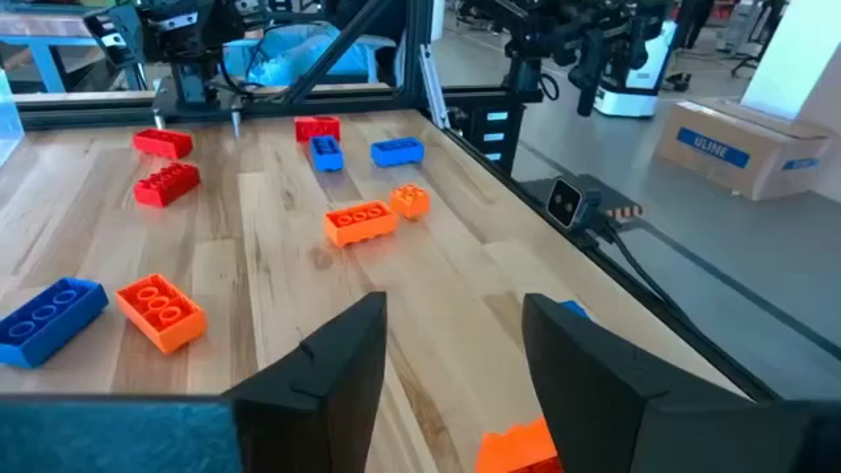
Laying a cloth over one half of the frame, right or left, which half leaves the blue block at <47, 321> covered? left
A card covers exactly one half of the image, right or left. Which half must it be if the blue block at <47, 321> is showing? right
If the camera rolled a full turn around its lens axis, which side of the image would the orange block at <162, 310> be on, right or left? left
